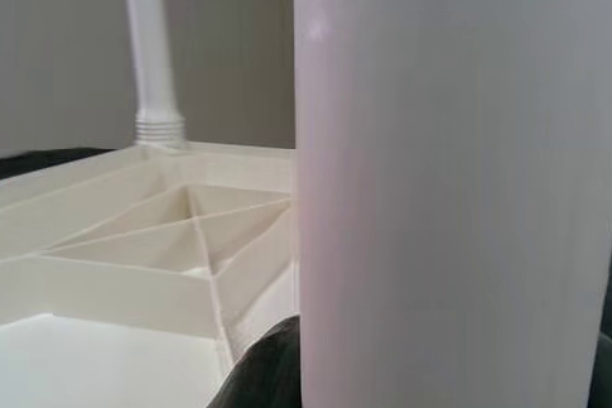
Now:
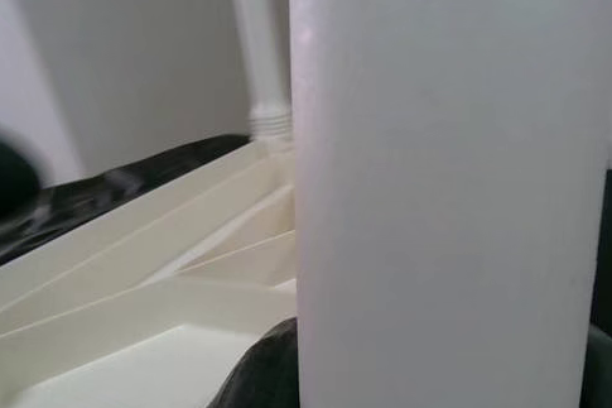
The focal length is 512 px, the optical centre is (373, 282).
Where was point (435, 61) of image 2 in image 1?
out of view
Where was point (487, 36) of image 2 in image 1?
out of view
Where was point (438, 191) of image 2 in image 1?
out of view
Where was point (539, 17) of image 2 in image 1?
out of view
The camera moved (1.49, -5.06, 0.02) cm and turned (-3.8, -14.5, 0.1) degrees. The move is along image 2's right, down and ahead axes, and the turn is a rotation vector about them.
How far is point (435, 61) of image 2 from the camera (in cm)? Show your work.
Match in image 1: out of view, so can't triangulate
Estimated depth ≈ 5.3 cm
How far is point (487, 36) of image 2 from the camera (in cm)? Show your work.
Match in image 1: out of view, so can't triangulate
Estimated depth ≈ 5.3 cm
